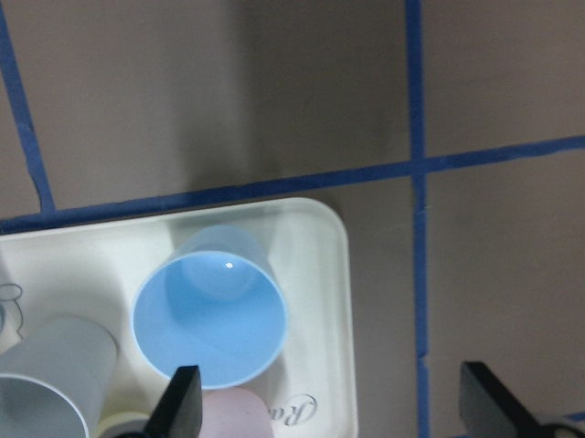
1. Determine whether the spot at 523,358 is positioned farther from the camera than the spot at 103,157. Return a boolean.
True
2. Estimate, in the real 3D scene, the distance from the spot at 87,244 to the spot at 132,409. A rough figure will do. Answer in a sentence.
They're about 5 inches apart.
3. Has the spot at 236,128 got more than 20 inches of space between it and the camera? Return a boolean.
False
